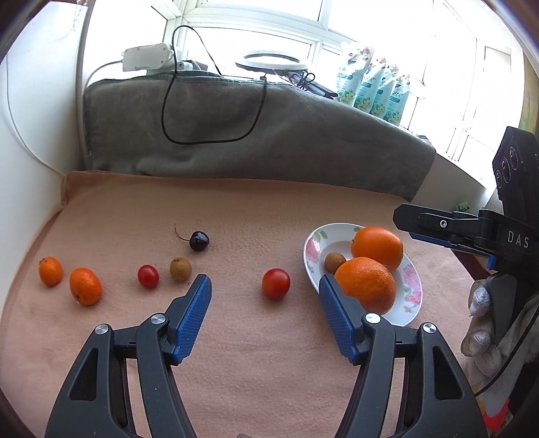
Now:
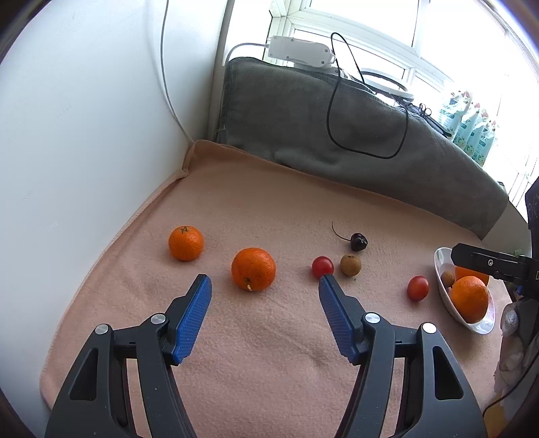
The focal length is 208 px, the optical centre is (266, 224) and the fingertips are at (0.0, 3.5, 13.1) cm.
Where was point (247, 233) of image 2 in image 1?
[94, 253]
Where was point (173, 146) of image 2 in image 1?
[46, 186]
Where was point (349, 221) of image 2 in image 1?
[199, 218]
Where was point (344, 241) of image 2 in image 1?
[185, 242]
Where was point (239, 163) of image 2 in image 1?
[105, 184]
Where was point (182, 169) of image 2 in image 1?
[61, 203]
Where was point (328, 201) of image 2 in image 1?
[181, 201]
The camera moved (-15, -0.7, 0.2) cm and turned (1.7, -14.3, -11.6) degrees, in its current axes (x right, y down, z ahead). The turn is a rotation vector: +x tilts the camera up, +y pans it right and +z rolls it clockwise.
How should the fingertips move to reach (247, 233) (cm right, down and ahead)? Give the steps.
Same point in image 1: (94, 253)
Lens distortion: too large to triangulate
Depth: about 24.9 cm
Right of the camera = (x - centre x) * depth / focal length = (247 - 266) * 24.9 / 208 = -2.3 cm
Down from the camera = (y - centre y) * depth / focal length = (233 - 224) * 24.9 / 208 = 1.1 cm
From the fingertips = (right, down, depth) - fingertips = (-2.3, 1.1, 24.9) - (0.0, 3.5, 13.1) = (-2.3, -2.4, 11.8) cm
If I closed now, would that point be between the fingertips? no
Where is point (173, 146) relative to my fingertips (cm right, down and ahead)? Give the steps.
Same point in image 1: (46, 186)
Lens distortion: too large to triangulate
Depth: about 26.8 cm
Right of the camera: about -13.6 cm
Down from the camera: about -11.3 cm
From the fingertips = (right, down, depth) - fingertips = (-13.6, -11.3, 26.8) - (0.0, 3.5, 13.1) = (-13.6, -14.8, 13.7) cm
If I closed now, would that point be between the fingertips? no
